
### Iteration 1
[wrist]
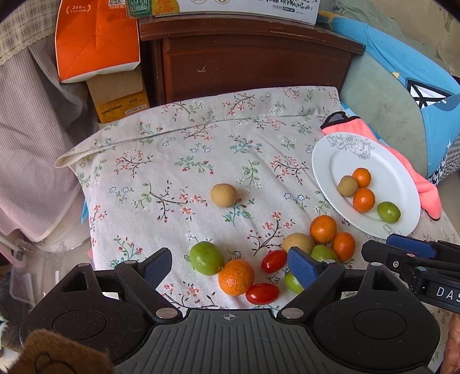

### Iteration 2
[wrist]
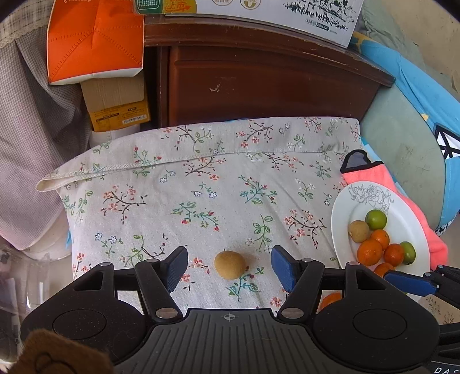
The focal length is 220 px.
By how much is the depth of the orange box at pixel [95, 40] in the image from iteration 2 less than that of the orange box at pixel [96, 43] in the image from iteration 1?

47 millimetres

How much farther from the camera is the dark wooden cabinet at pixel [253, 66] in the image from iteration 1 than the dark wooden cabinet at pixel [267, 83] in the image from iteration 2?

54 millimetres

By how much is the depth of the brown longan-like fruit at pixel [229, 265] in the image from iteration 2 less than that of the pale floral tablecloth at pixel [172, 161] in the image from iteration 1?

95 millimetres

